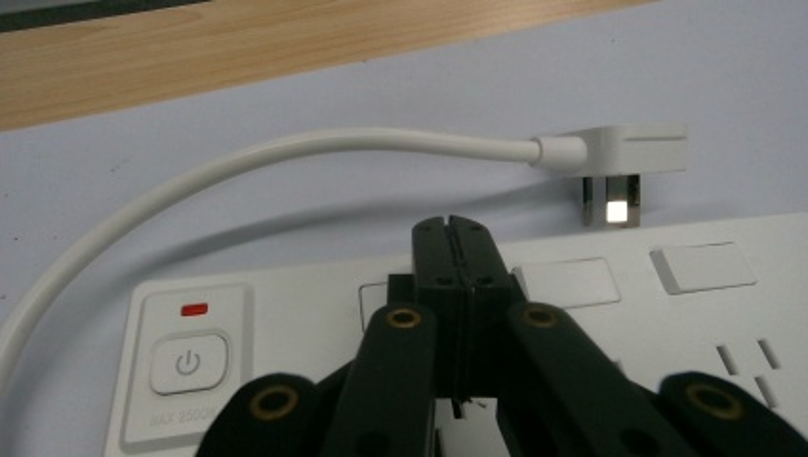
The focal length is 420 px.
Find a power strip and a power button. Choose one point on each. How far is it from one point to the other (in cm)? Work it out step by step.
Power strip: at (690, 301), depth ~ 11.9 cm
Power button: at (189, 362), depth ~ 10.2 cm
Difference across the image ~ 13.7 cm
Depth difference = 11.9 - 10.2 = 1.7 cm
Distance = sqrt(difference across the image**2 + depth difference**2) = sqrt(13.7**2 + 1.7**2) = 13.8 cm
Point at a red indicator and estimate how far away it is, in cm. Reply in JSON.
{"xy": [197, 309], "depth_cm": 10.9}
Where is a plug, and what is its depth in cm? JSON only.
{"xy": [616, 153], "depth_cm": 13.1}
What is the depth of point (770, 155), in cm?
18.0
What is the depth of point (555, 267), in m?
0.121
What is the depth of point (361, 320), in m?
0.112
